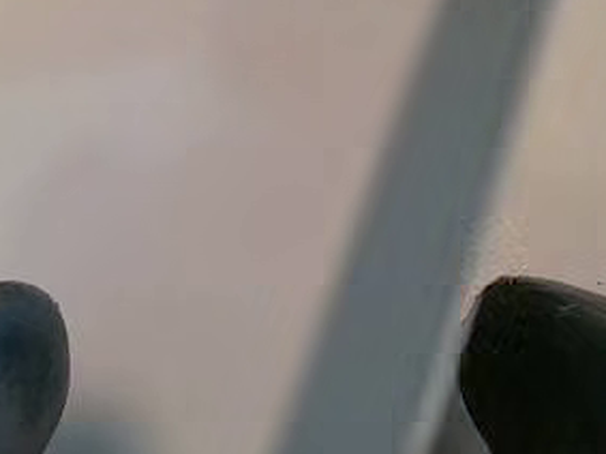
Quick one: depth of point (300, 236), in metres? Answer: Somewhere near 0.126 metres.
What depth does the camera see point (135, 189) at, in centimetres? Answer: Depth: 13.7 centimetres.
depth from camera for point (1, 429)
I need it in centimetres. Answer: Somewhere near 7.6 centimetres.
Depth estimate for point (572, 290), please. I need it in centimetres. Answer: Somewhere near 9.6 centimetres.
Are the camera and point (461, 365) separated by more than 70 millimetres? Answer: Yes.
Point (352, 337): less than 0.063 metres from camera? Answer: No.
